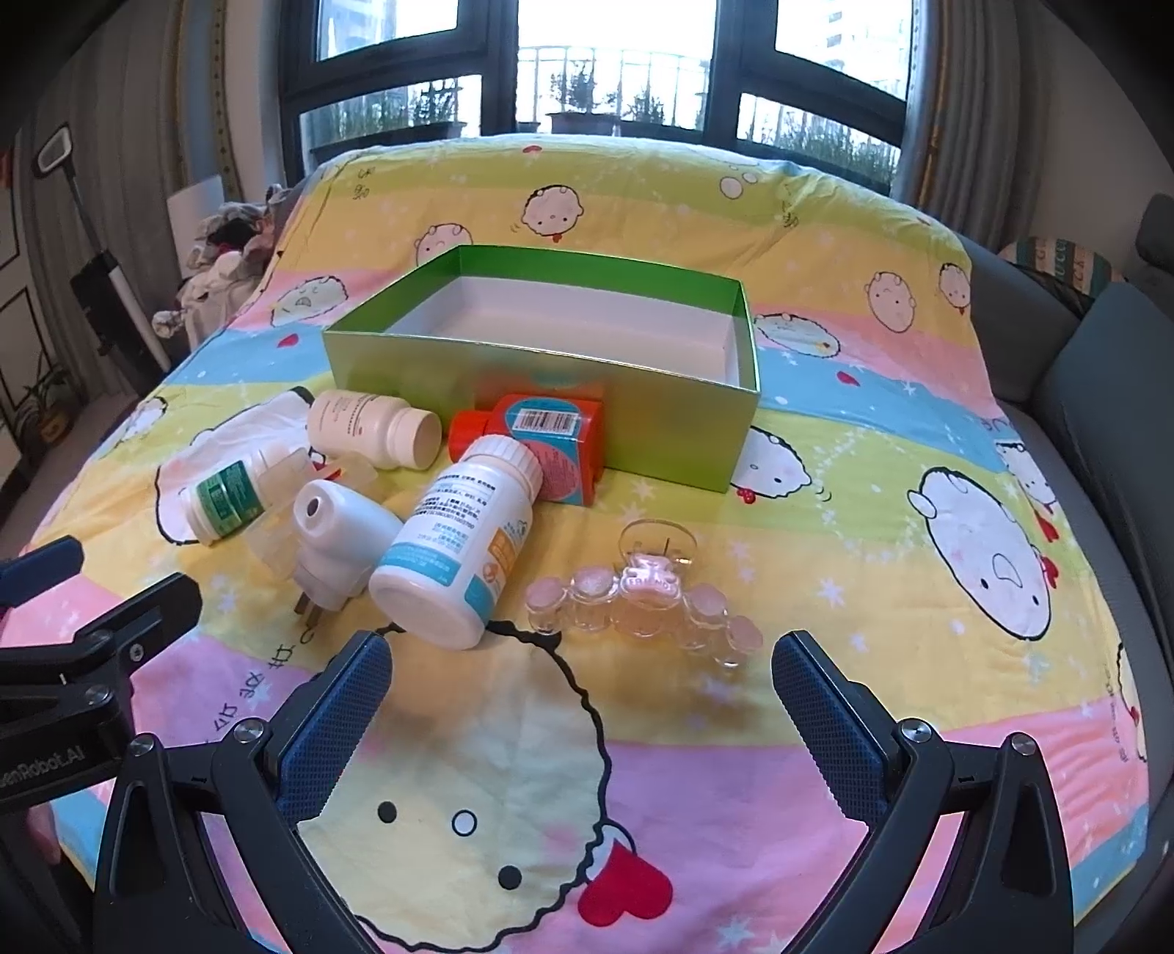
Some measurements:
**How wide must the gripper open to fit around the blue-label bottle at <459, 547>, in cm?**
4.9 cm.

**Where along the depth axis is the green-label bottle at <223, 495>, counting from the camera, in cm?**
20.7 cm.

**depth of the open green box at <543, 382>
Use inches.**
9.5 in.

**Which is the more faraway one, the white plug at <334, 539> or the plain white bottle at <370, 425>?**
The plain white bottle.

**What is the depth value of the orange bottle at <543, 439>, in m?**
0.220 m.

